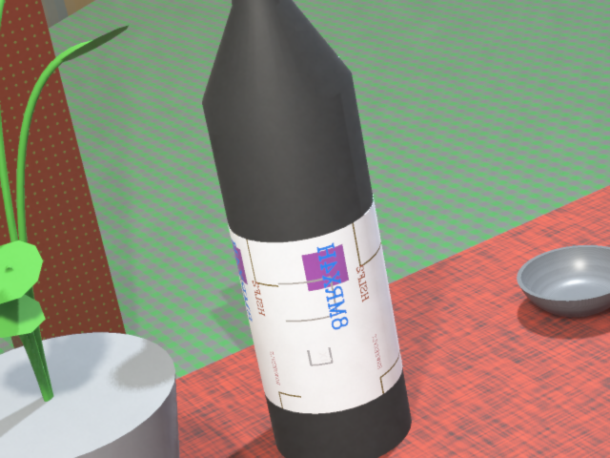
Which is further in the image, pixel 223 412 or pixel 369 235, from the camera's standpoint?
pixel 223 412

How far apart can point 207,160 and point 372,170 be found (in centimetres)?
43.9

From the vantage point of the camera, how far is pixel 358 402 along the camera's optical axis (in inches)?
36.90

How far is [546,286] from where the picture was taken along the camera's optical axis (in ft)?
3.61

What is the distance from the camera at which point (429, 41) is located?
413.7 cm

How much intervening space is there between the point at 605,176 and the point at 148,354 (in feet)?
7.90

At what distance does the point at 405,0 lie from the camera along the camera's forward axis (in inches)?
177.63

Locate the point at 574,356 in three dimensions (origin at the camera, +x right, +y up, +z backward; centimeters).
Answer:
(17.7, -8.4, -102.4)

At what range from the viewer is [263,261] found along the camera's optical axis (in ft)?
2.96

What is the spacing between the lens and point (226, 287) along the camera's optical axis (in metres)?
3.01

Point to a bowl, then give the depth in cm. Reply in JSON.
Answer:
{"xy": [568, 281], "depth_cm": 110.7}

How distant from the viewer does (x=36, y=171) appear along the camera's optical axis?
2460 millimetres

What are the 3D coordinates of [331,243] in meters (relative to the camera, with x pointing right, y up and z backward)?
(0.015, -0.008, -0.894)

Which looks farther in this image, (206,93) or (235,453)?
(235,453)

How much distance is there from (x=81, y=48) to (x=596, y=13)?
11.505 feet

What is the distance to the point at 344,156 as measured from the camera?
0.88 metres

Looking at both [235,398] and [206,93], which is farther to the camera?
[235,398]

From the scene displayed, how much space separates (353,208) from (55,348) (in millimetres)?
188
